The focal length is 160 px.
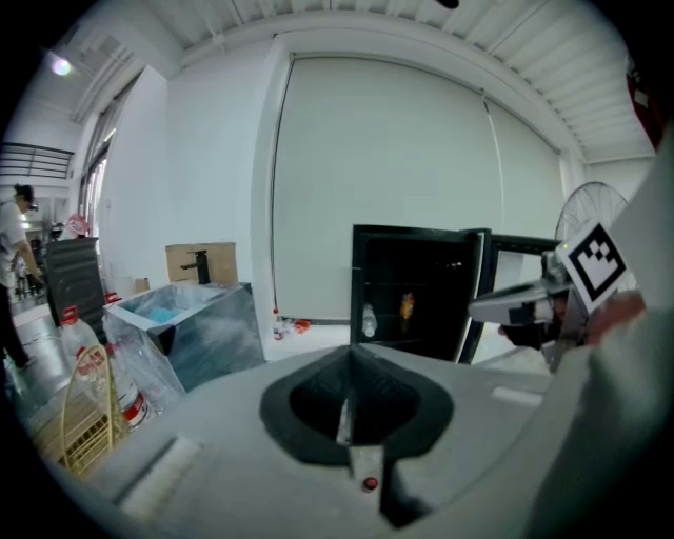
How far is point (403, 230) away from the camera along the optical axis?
0.388 metres

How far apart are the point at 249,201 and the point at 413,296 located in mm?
914

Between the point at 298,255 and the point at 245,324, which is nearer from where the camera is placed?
the point at 245,324

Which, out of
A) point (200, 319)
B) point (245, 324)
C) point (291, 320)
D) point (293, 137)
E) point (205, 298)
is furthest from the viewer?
point (291, 320)

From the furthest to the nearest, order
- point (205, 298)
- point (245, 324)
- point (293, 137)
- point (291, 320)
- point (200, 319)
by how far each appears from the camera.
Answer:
1. point (291, 320)
2. point (293, 137)
3. point (245, 324)
4. point (205, 298)
5. point (200, 319)

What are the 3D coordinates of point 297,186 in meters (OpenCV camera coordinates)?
(-0.282, -0.483, 0.866)

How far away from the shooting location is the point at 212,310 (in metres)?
0.461

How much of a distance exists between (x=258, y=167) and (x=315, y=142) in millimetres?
380

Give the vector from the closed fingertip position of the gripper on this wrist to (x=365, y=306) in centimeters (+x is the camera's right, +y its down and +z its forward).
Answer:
(8.6, 12.1, 57.1)

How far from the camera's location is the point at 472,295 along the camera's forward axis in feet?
1.352

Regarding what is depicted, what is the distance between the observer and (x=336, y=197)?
2.921ft

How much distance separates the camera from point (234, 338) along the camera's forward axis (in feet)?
1.881

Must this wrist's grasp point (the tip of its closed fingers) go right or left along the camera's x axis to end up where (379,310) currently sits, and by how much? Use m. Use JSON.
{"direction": "right", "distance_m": 0.164}

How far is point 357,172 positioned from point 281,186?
46.5cm

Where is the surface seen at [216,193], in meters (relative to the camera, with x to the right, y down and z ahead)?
(-0.677, -0.393, 0.655)

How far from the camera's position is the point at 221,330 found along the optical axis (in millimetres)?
500

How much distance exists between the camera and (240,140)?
605 millimetres

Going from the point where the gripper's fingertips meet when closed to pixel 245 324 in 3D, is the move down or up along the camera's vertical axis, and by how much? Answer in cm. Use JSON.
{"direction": "down", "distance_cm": 22.4}

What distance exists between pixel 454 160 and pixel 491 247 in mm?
930

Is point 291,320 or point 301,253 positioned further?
point 291,320

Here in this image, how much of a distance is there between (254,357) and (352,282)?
29.19 inches

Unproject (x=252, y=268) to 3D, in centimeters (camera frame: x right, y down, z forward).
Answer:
(-47.1, 0.8, 73.9)

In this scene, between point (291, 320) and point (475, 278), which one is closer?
point (475, 278)

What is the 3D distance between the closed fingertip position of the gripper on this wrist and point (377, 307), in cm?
67.7

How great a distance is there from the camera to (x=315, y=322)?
1121mm

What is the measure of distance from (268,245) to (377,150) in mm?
890

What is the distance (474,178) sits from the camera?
869 millimetres
